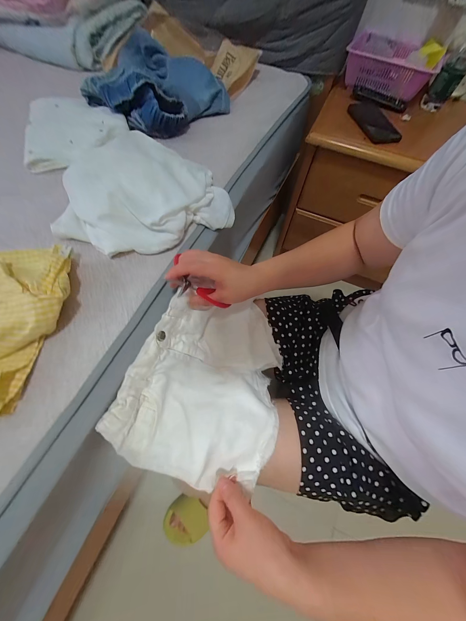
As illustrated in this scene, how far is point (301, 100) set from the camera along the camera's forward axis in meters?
0.63

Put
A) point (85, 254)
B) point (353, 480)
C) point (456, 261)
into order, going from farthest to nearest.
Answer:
point (85, 254) → point (353, 480) → point (456, 261)

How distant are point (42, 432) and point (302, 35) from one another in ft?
3.77

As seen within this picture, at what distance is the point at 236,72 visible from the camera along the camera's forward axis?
578 mm

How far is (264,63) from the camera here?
70.5cm

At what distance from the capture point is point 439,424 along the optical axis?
0.20 meters

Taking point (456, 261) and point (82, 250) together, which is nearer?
point (456, 261)

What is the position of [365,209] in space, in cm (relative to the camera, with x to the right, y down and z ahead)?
(42.1, -32.0, 71.4)

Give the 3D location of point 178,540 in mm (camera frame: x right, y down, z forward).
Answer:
(-137, 578, 567)

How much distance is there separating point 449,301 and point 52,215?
54.8cm

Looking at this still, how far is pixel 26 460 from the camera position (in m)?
0.24

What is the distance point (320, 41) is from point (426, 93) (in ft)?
1.13

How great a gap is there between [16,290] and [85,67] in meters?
0.89

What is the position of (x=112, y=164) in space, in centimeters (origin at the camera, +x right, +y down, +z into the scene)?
(-18.9, -23.0, 35.5)

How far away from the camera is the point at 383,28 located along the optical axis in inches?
24.99

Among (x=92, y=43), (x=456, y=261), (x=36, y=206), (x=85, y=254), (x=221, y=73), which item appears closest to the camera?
(x=456, y=261)

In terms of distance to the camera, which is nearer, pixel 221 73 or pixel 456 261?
pixel 456 261

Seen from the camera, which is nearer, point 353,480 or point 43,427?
point 43,427

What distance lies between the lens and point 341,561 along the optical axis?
0.23 meters

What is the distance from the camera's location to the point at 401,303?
250 millimetres

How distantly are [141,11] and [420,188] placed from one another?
134.3 cm

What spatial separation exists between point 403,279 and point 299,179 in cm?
55.4

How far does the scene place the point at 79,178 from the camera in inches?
14.25
